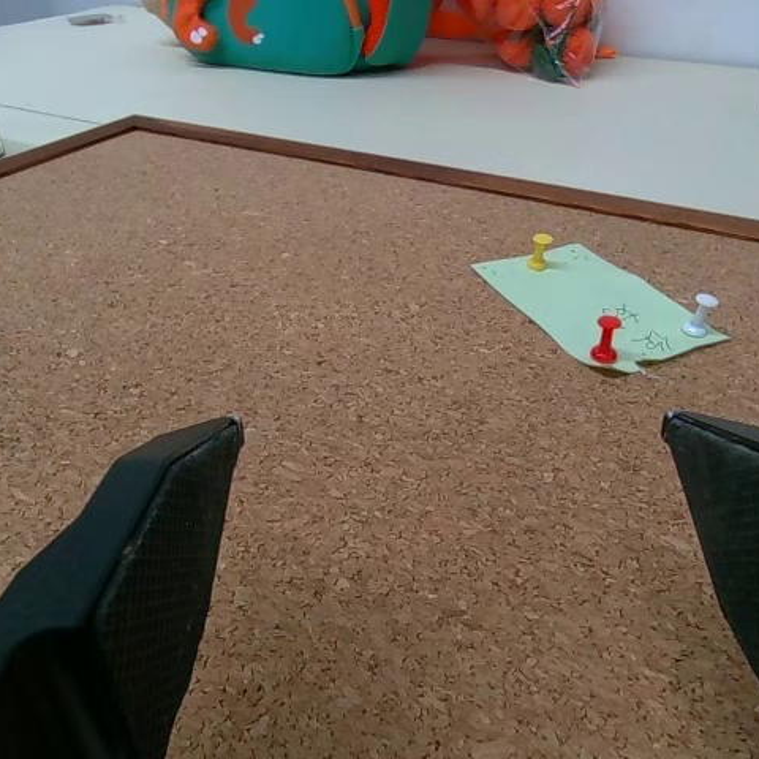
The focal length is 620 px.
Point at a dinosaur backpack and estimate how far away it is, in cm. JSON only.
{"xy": [324, 38], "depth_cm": 48.1}
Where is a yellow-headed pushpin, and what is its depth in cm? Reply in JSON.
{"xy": [543, 241], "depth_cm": 22.3}
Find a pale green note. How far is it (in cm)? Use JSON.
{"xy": [566, 296], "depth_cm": 21.1}
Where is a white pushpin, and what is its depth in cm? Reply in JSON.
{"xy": [693, 328], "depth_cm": 19.3}
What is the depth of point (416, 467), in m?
0.149
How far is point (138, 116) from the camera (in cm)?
38.2
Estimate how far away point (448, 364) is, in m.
0.181
